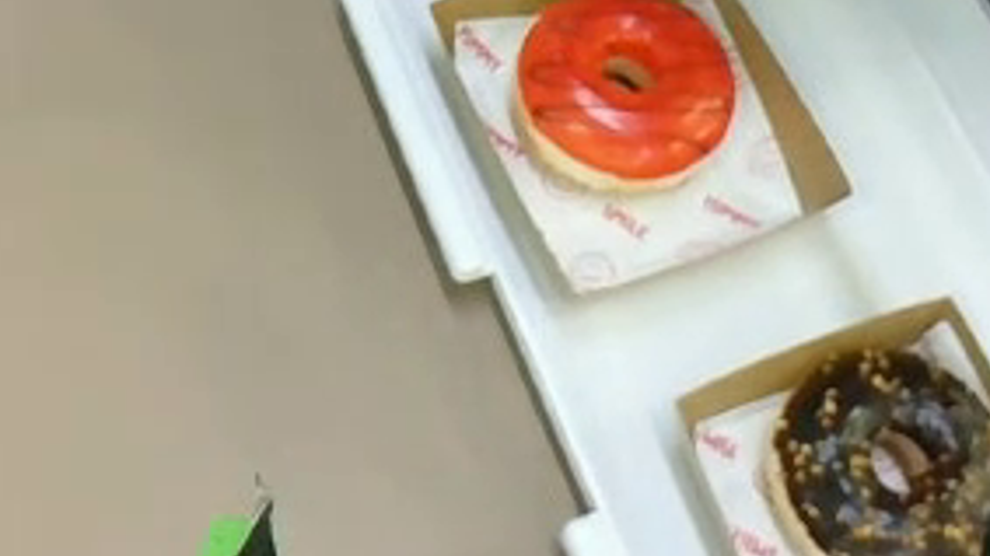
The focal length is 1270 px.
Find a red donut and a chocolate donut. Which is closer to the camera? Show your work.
Red donut: at (620, 75), depth ≈ 50.9 cm
Chocolate donut: at (886, 463), depth ≈ 44.9 cm
Comparison: 44.9 < 50.9
Closer: chocolate donut
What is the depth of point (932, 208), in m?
0.546
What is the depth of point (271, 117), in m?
0.506
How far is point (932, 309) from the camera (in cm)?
48.5
